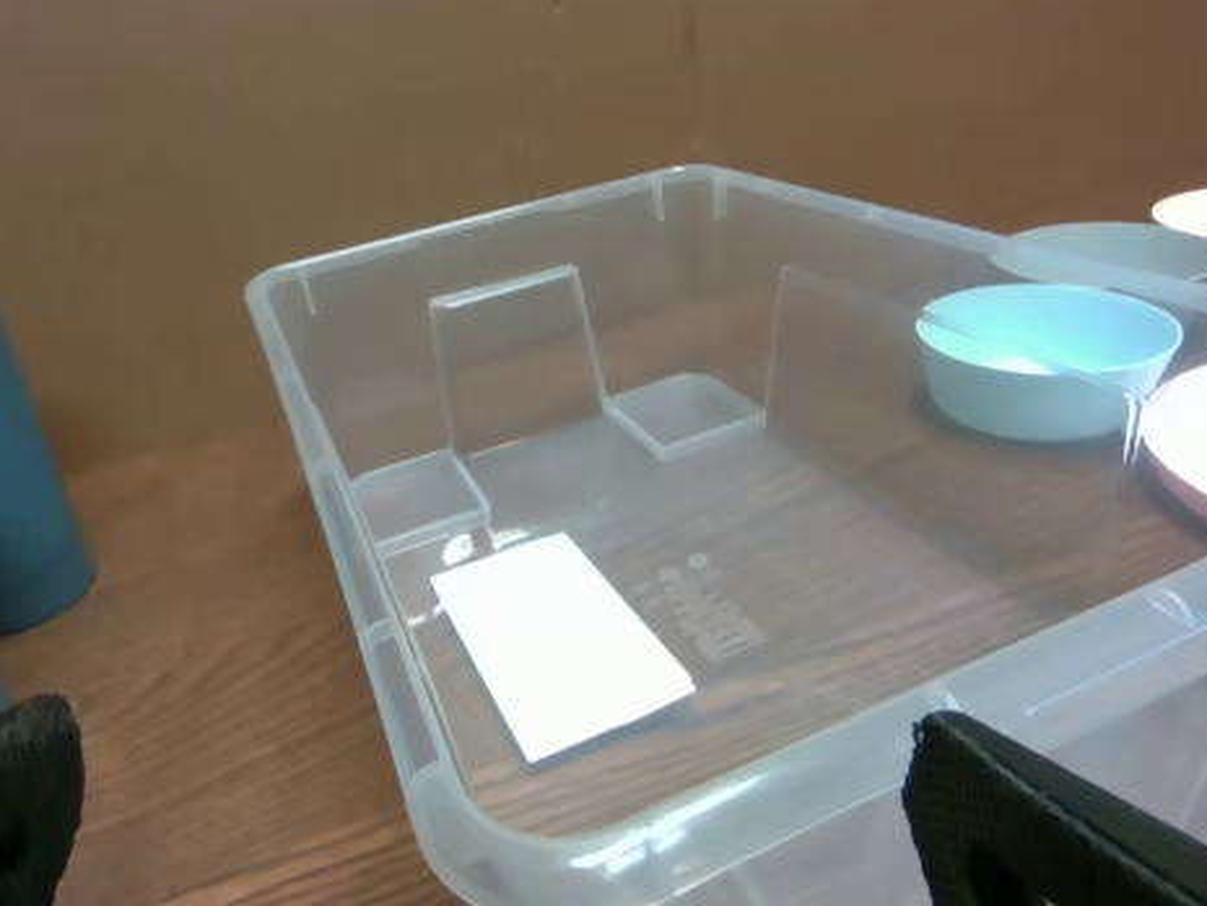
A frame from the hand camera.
### Taking the light blue bowl at column 1049, row 351 as the fixed target, in which direction, right or left, must the container at column 606, row 364 travel within the frame?
right

### Is the light blue bowl at column 1049, row 351 narrow enough for the robot's fingers, which open to 100 mm? True or false?
true

### Which is it for the light blue bowl at column 1049, row 351 to reach the container at column 606, row 364: farther from the camera, or closer to it?
farther

